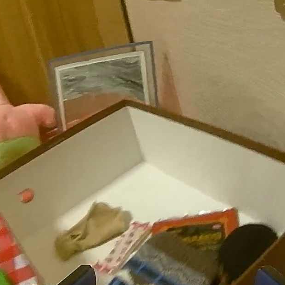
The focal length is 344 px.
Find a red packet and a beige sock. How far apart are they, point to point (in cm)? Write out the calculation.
Red packet: at (200, 227), depth ≈ 42.7 cm
Beige sock: at (89, 230), depth ≈ 44.0 cm
Gap in the image plane ≈ 14.4 cm
Depth gap = 44.0 − 42.7 = 1.3 cm
Straight-line distance = √(gap in the image plane² + depth gap²) = √(14.4² + 1.3²) = 14.5 cm
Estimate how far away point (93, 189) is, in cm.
52.9
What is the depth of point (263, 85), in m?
0.35
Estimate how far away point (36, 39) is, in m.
0.64
